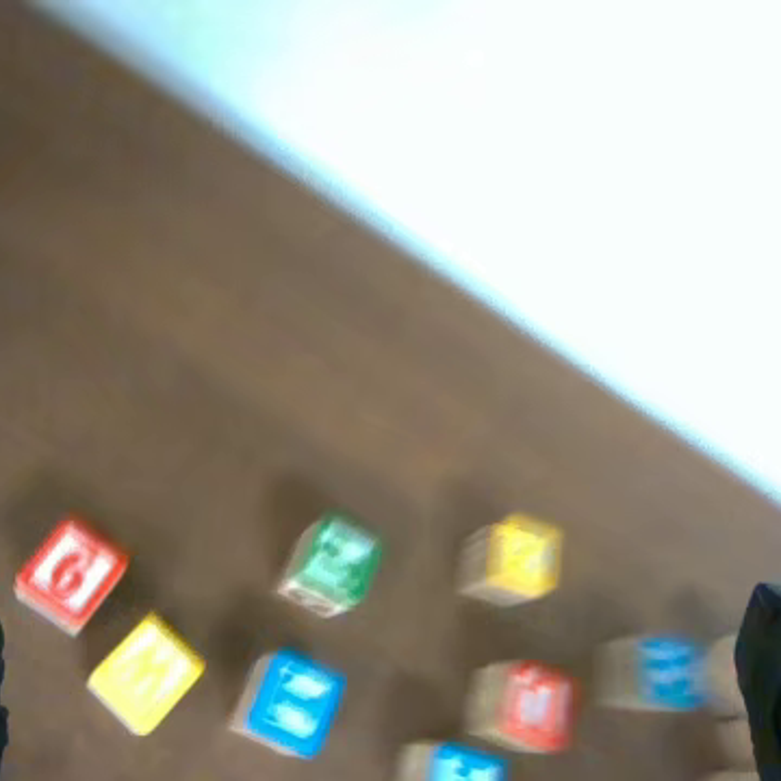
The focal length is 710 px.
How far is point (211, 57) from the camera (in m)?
0.402
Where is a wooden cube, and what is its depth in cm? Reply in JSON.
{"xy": [523, 690], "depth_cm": 31.9}
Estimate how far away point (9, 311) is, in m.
0.343
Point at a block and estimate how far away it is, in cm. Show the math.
Pixel: (142, 680)
Edge pixels: (115, 648), (174, 702)
Span in pixels = sqrt((174 - 115)^2 + (702 - 648)^2) = 80 px
True span: about 3.1 cm
Distance = focal length * true span / span in pixels = 710 * 3.1 / 80 = 27.5 cm
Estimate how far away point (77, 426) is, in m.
0.331
